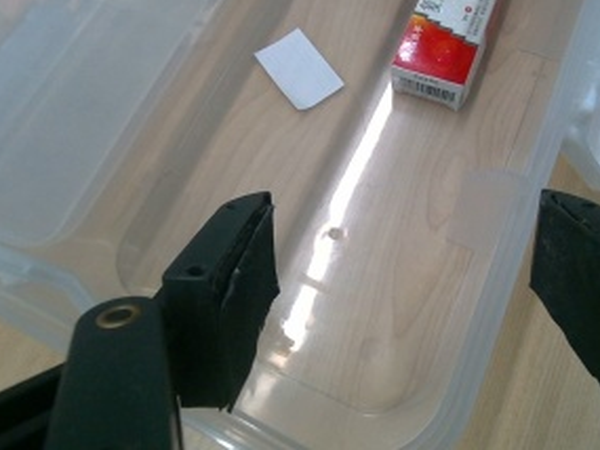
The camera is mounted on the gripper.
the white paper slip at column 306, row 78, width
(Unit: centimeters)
3.2
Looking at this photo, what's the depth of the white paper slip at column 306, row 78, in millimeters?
268
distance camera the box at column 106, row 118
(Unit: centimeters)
27.4
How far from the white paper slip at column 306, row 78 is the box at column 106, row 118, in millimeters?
124
